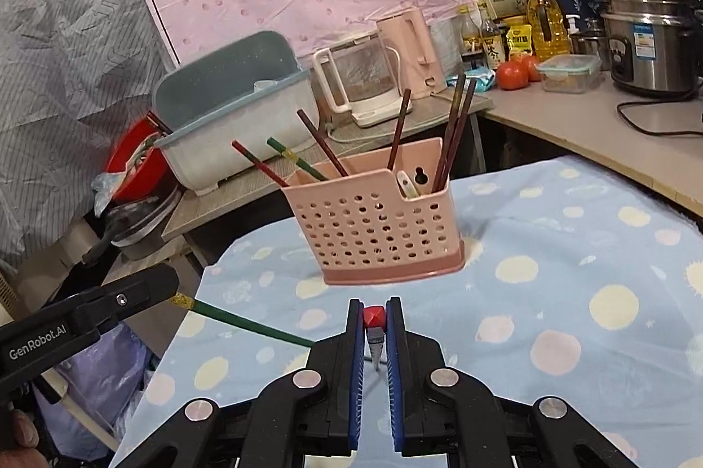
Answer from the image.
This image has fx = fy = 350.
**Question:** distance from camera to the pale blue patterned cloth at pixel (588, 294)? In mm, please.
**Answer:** 302 millimetres

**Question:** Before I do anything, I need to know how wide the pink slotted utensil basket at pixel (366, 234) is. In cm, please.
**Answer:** 18.1 centimetres

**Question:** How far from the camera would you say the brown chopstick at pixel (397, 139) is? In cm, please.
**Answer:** 38.6 centimetres

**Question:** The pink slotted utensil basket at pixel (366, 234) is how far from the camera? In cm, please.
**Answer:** 39.4 centimetres

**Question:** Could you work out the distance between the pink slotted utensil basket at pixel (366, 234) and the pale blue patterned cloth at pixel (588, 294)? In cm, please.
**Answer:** 25.1 centimetres

